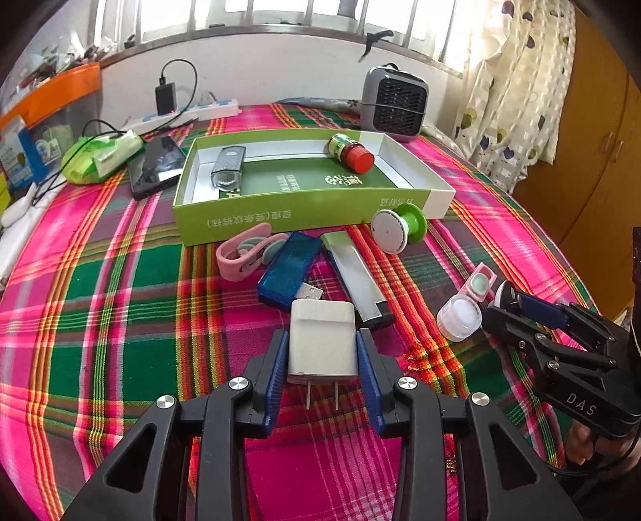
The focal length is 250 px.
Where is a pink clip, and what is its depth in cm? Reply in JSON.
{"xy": [244, 256], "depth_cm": 13.8}
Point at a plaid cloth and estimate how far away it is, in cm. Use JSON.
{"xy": [120, 304], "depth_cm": 12.2}
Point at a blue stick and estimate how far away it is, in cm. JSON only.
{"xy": [289, 268], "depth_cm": 14.0}
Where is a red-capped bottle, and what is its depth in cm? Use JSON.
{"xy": [353, 152], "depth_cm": 23.8}
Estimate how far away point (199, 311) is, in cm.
13.0
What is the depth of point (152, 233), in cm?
16.4
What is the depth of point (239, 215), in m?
0.153
